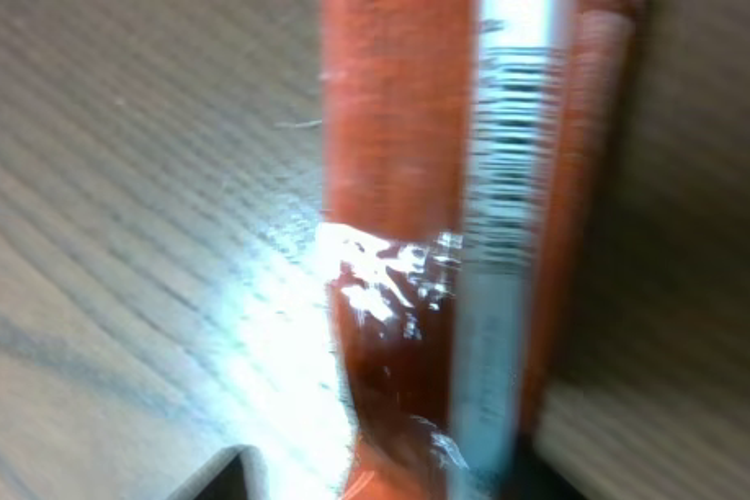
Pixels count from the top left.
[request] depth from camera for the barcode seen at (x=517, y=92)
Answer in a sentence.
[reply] It's roughly 0.076 metres from the lens.
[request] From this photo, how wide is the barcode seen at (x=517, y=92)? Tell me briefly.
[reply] Around 0.011 metres, I'd say.
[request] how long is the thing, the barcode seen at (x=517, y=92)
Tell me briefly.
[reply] About 0.032 metres, I think.
